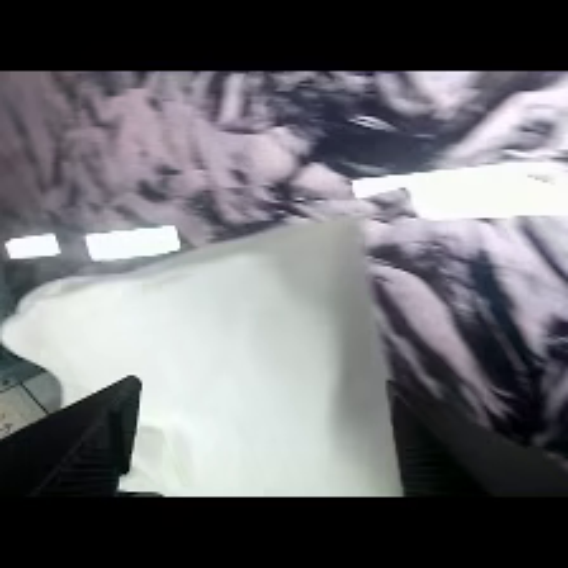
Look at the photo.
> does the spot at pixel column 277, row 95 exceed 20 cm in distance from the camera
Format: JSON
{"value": true}
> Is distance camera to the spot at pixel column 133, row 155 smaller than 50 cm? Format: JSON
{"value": true}
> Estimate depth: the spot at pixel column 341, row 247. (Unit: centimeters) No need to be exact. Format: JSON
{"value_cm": 25}
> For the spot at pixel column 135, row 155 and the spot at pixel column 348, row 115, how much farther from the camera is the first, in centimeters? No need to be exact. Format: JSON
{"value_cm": 11}
